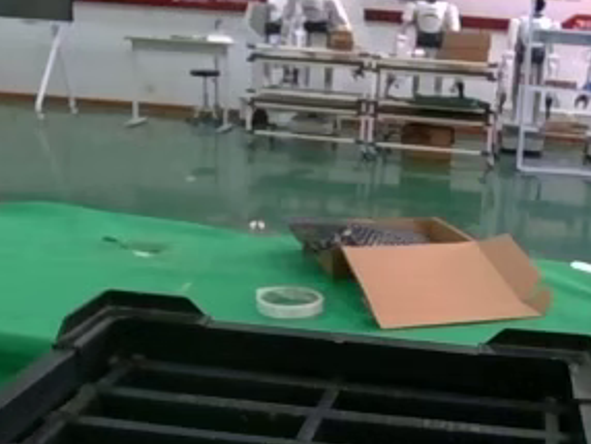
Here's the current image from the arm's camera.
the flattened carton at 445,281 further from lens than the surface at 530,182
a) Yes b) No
b
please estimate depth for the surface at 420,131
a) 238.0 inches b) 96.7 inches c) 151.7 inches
a
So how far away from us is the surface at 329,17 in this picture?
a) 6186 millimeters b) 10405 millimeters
a
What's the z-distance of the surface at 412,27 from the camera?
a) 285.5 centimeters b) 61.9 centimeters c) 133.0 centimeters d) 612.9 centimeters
d
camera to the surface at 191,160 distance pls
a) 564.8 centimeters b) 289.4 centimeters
a
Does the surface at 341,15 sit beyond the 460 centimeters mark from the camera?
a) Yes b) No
a
